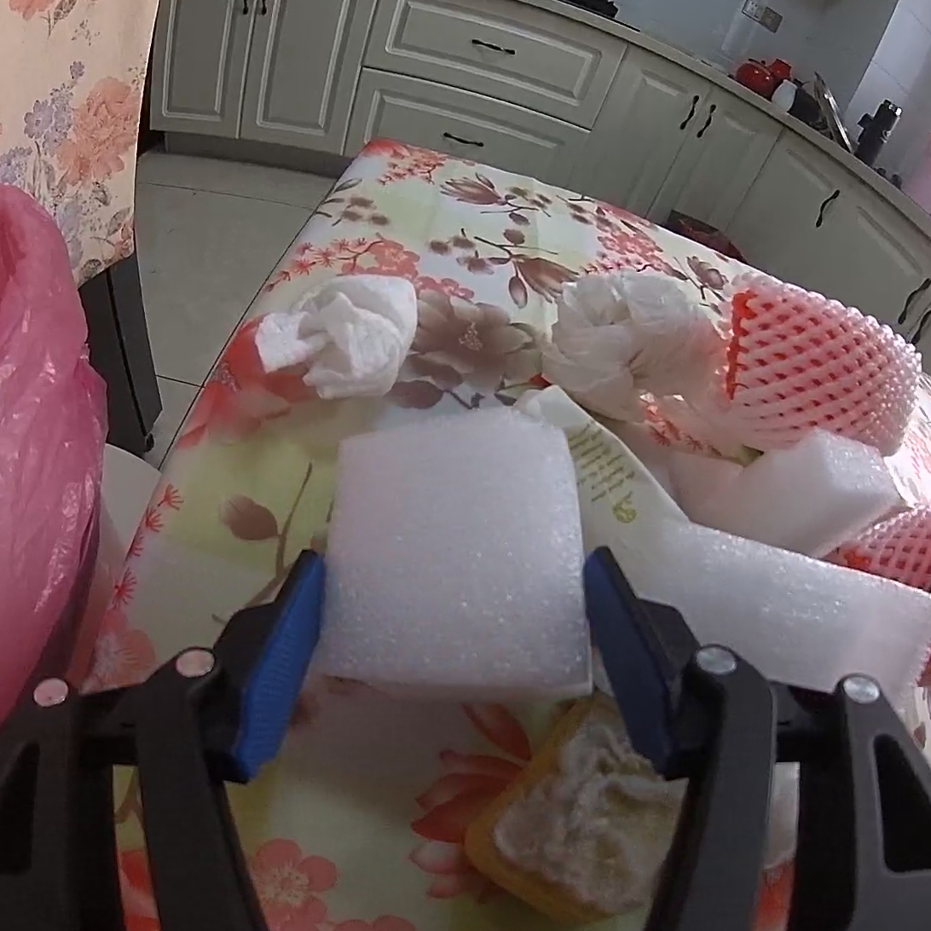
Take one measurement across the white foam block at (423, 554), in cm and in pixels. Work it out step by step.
Actual span: about 5.7 cm
Edge pixels: (326, 554), (583, 554)
Apparent span = 583 - 326 = 257 px
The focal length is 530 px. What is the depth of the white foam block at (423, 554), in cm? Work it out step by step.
Depth = focal length * actual span / apparent span = 530 * 5.7 / 257 = 11.8 cm
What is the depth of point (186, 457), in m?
0.18
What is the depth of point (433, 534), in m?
0.11
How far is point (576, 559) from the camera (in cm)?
10.8
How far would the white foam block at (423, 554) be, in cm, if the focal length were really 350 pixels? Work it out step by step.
Depth = focal length * actual span / apparent span = 350 * 5.7 / 257 = 7.8 cm
